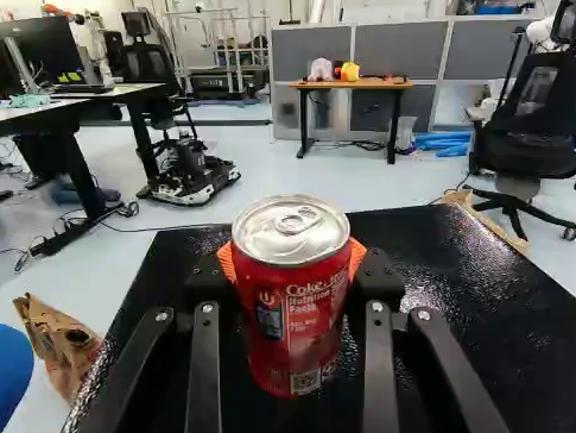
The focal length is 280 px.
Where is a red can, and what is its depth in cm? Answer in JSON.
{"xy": [291, 305], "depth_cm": 13.0}
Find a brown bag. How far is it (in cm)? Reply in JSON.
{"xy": [57, 340], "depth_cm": 83.7}
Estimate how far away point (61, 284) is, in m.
1.429
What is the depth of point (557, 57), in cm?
120.3
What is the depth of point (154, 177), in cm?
220.5
